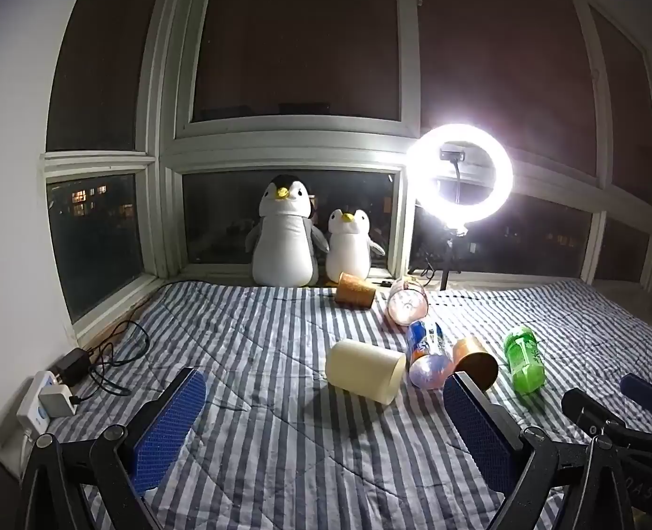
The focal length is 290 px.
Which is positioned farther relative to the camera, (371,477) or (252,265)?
(252,265)

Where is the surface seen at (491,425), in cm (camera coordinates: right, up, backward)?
(5.2, -4.9, -7.0)

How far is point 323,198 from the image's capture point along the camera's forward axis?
32.34 inches

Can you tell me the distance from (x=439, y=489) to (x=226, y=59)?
3.374ft

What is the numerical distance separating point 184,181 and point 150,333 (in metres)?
0.507

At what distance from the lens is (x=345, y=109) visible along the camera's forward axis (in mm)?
716

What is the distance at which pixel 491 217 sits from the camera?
2.755 ft

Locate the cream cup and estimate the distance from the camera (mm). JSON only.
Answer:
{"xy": [366, 372], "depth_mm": 354}

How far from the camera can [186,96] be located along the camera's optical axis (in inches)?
26.37

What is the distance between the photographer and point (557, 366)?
40.7 cm

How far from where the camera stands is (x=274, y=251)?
71.7 cm

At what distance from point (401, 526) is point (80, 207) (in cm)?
80.1

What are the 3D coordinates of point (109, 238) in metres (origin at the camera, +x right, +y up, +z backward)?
(-0.566, 0.082, -0.606)

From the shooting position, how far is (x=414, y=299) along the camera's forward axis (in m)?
0.559

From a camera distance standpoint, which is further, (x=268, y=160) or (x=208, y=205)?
(x=208, y=205)

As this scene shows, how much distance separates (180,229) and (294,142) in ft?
1.432

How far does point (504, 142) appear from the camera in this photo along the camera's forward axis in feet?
2.436

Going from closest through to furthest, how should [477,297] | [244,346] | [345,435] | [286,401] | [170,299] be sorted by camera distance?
[345,435]
[286,401]
[244,346]
[170,299]
[477,297]

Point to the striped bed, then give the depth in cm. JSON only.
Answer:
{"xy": [276, 459], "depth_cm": 26.8}
